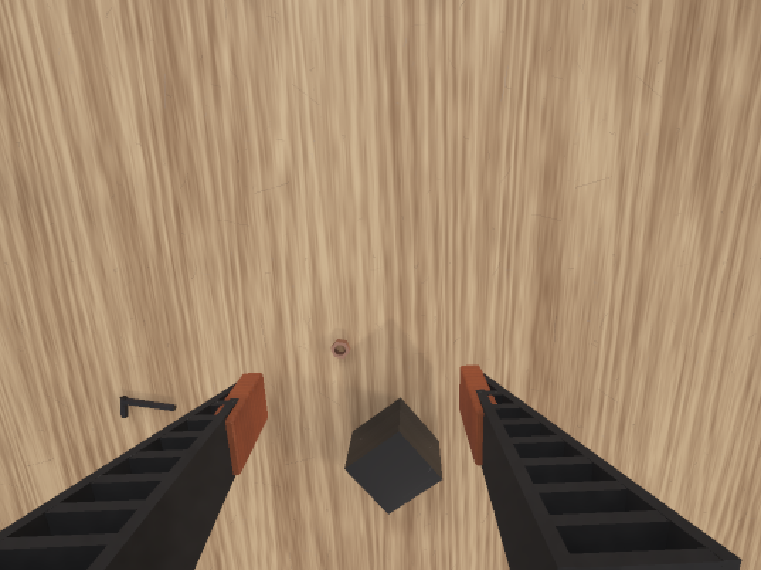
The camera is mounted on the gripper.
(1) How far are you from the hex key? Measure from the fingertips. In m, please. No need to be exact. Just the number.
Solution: 0.19
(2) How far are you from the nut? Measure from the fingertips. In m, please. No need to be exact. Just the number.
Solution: 0.11
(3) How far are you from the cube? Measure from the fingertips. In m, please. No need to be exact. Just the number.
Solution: 0.10
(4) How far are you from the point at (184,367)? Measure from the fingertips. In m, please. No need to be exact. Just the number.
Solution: 0.16
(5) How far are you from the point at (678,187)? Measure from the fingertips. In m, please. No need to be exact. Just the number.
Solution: 0.20
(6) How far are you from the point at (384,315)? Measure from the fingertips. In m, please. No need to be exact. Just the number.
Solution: 0.10
